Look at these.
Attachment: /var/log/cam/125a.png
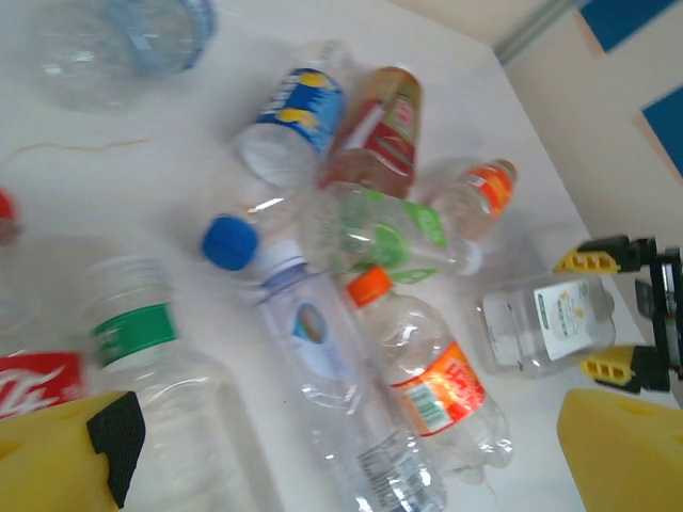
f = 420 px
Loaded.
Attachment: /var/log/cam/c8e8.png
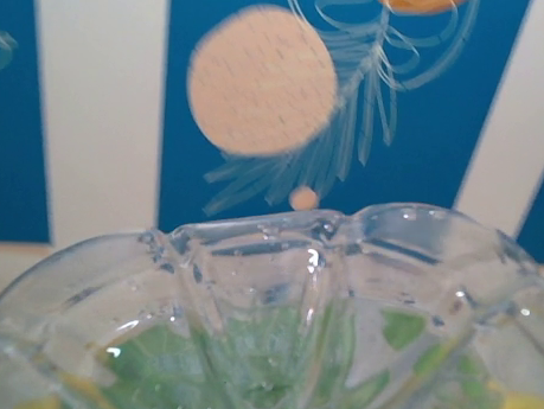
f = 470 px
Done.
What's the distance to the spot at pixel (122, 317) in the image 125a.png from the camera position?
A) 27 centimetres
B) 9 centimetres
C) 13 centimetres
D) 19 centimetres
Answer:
D)
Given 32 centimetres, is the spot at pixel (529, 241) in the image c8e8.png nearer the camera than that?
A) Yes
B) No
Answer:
B)
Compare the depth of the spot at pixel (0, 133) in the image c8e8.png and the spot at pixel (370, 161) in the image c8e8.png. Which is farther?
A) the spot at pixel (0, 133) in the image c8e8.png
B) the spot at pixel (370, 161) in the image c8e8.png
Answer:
B)
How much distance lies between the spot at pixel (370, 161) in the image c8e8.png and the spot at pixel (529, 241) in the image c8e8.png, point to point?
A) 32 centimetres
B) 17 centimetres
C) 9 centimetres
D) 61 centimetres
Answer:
A)
